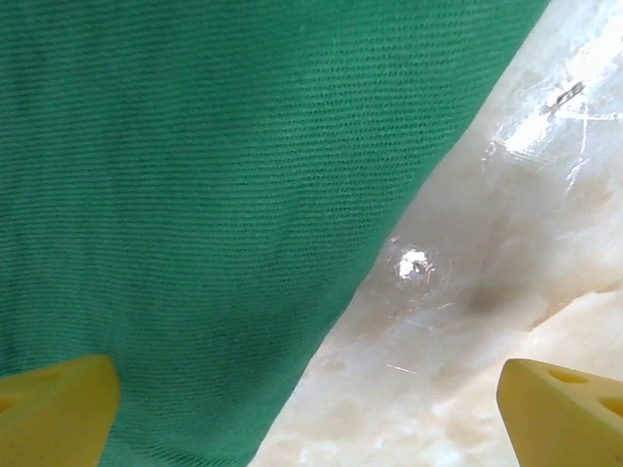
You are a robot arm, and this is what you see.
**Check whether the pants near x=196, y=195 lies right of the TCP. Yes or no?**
no

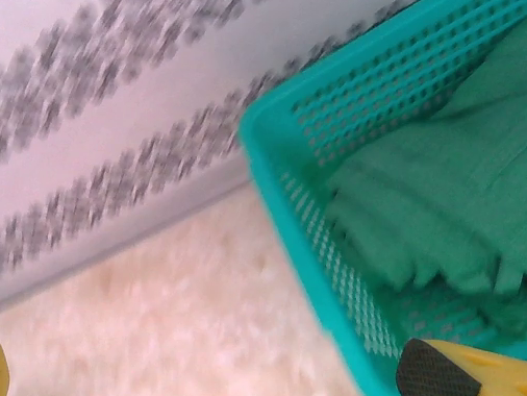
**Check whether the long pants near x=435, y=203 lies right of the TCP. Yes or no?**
yes

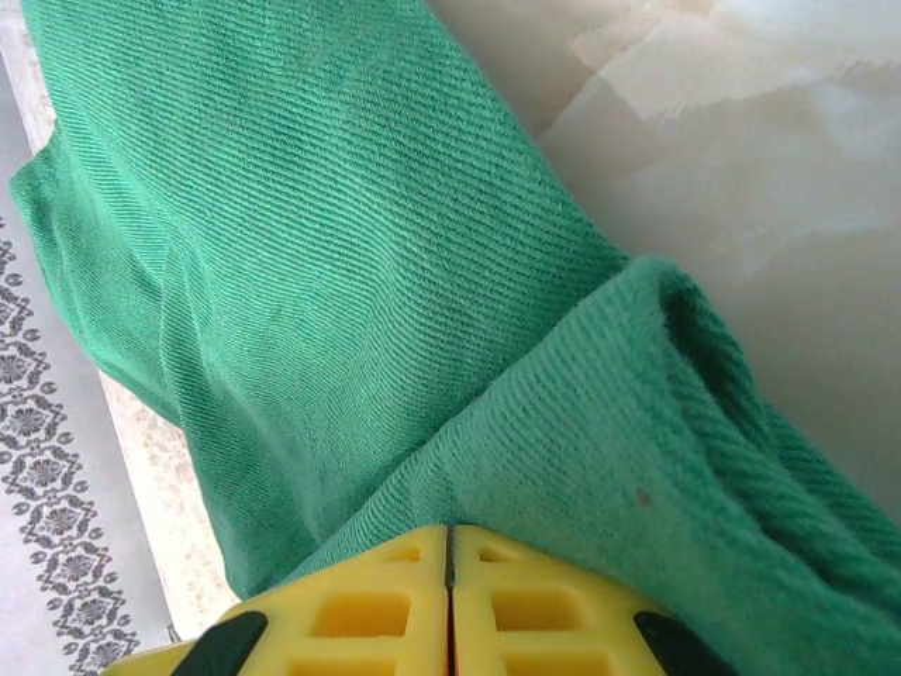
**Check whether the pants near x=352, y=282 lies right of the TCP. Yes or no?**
no

